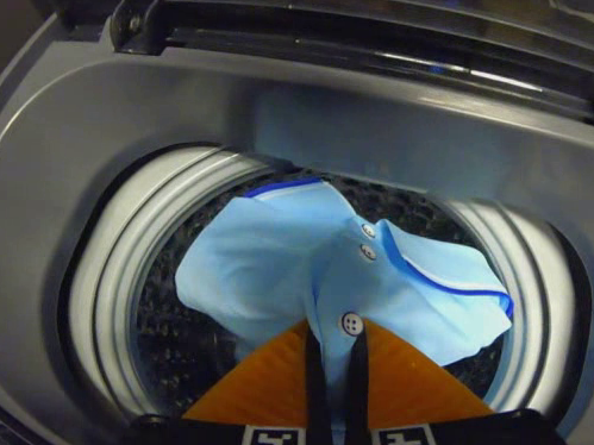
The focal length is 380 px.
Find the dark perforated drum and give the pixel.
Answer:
[164, 331]

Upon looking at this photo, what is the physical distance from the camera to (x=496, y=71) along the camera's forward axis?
159 mm

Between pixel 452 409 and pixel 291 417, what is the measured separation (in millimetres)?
42

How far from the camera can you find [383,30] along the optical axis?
0.524 ft

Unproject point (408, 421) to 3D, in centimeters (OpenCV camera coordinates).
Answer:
(2.6, 6.1, 8.3)

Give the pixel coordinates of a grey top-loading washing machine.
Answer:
[45, 200]

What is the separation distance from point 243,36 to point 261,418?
0.196 m

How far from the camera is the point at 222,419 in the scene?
0.088 meters

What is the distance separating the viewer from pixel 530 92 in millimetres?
157

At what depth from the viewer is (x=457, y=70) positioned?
0.533ft

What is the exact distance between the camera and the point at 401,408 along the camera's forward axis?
9.0 cm

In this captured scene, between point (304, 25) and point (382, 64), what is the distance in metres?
0.047

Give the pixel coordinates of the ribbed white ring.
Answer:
(111,283)

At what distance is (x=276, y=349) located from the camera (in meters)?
0.130

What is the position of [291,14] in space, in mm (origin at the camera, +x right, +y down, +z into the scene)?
(-6, -116, 163)

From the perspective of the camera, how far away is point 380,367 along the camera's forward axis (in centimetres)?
11.5
